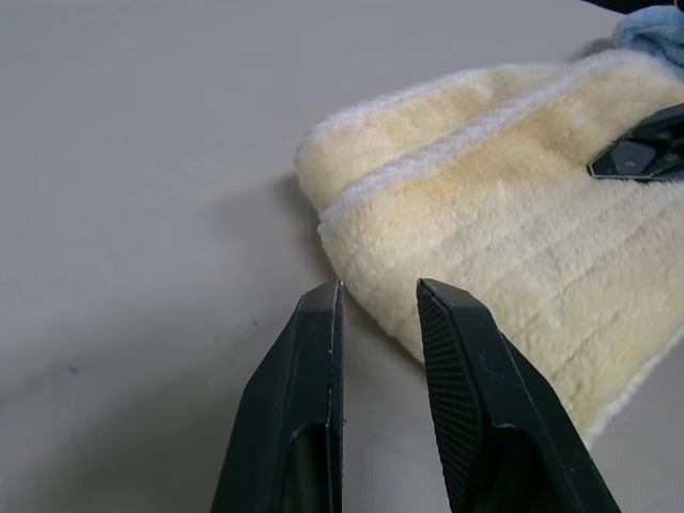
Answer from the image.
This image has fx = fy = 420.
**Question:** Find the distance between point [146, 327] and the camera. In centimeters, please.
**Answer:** 13.0

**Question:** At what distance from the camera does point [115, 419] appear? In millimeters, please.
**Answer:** 108

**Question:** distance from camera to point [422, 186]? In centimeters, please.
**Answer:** 14.5

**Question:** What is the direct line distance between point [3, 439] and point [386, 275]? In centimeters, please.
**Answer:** 10.7

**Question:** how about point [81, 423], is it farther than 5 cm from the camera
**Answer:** yes

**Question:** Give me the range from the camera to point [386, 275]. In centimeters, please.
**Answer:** 12.6

